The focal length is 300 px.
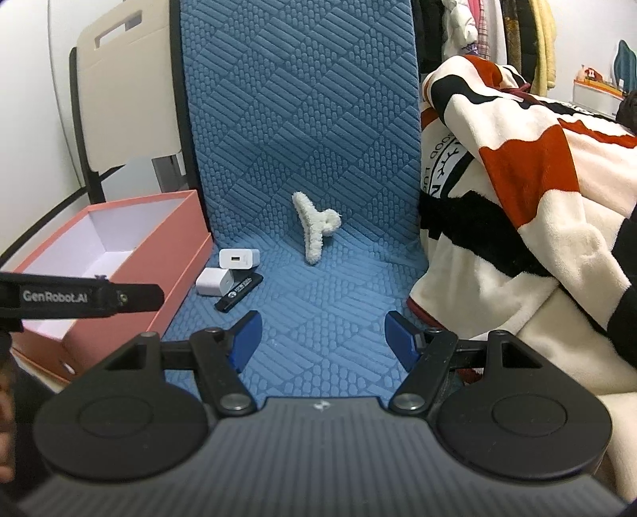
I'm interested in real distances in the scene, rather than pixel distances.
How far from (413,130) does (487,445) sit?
0.393 m

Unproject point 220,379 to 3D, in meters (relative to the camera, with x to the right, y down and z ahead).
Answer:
(-0.025, 0.031, 0.066)

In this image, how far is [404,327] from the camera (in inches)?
4.29

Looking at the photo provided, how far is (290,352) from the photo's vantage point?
35.6 centimetres

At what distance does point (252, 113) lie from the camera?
37.1cm

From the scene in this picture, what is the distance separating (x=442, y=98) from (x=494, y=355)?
1.252ft

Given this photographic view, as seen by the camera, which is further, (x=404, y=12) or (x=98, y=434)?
(x=404, y=12)

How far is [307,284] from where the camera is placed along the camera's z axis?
1.487 feet

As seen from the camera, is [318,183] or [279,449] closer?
[279,449]

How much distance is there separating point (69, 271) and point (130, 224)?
0.228 metres

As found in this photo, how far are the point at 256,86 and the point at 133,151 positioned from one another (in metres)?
0.256

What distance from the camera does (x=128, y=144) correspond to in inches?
16.25

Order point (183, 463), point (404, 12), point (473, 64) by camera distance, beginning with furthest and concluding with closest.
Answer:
1. point (473, 64)
2. point (404, 12)
3. point (183, 463)

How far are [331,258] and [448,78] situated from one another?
13.62 inches

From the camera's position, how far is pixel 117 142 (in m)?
0.414

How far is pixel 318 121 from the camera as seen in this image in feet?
1.207

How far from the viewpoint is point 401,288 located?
40.3 centimetres

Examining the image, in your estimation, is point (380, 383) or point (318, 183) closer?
point (380, 383)

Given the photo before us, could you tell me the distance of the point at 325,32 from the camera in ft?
0.987

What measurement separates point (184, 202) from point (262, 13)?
305mm

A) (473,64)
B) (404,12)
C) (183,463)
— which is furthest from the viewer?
(473,64)

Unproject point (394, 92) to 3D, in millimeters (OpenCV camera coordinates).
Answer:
(97, -213, 334)

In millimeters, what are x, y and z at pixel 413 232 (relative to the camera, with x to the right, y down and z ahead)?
(144, -37, 441)
